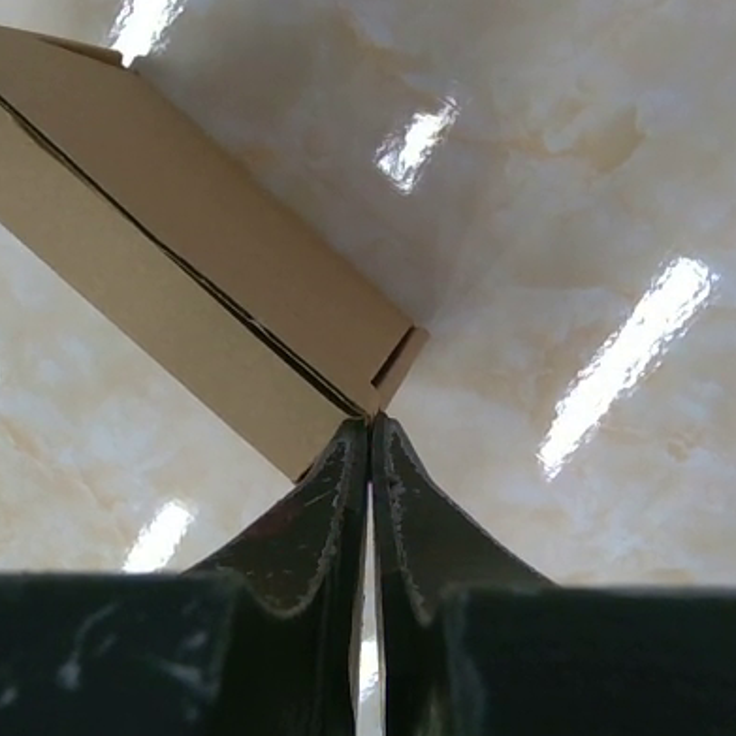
hand lateral shift for the plain brown cardboard box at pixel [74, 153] ... left 2.5 in
the plain brown cardboard box offset from the fingertips along pointing direction ... 2.0 in
